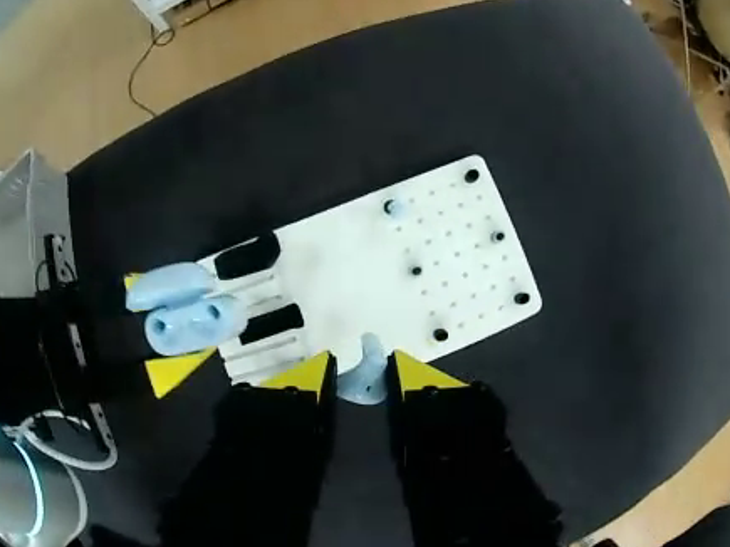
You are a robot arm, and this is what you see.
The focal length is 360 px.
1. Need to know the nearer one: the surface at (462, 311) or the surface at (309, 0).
the surface at (462, 311)
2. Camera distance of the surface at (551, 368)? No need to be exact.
30 centimetres
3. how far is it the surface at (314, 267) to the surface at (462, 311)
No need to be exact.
14 centimetres
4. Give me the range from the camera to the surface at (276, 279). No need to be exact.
32 centimetres
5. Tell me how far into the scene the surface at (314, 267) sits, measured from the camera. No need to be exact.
31 centimetres
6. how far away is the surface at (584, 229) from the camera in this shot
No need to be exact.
30 centimetres
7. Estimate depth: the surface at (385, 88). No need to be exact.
32 centimetres
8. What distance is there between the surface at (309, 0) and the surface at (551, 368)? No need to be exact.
149 centimetres
